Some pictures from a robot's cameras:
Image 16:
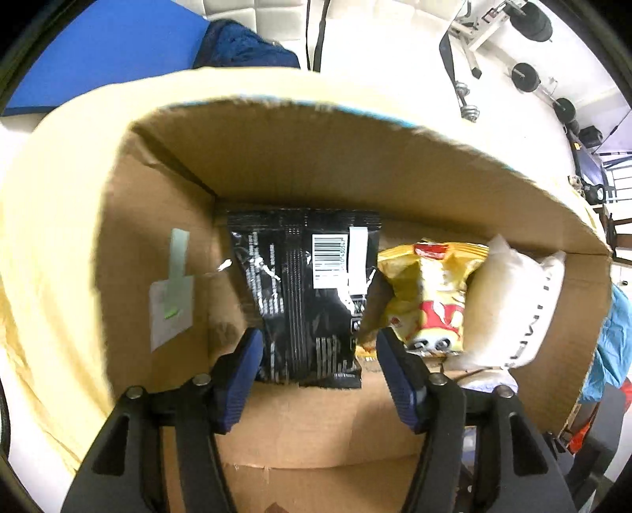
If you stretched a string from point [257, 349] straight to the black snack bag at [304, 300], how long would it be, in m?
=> 0.048 m
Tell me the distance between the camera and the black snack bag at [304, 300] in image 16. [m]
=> 0.140 m
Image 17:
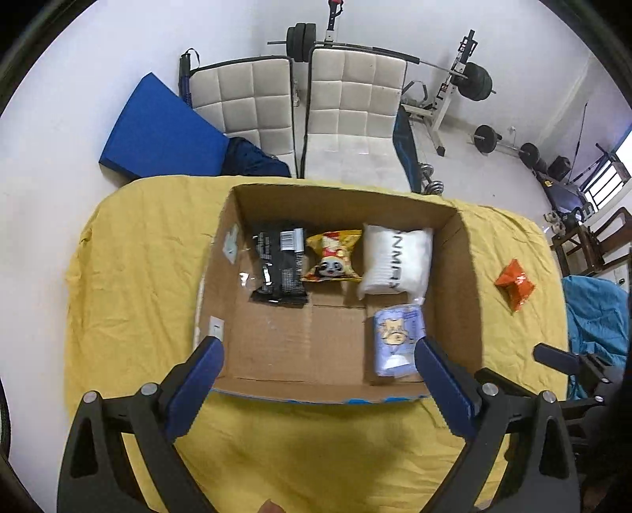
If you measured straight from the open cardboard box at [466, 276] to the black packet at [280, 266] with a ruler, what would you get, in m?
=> 0.270 m
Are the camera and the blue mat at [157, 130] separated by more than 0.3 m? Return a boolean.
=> true
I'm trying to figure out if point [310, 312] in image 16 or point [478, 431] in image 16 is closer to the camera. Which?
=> point [478, 431] in image 16
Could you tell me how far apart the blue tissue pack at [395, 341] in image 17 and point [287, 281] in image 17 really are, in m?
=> 0.180 m
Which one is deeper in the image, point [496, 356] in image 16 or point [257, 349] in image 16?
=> point [496, 356] in image 16
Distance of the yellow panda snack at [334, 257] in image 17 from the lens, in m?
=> 0.347 m
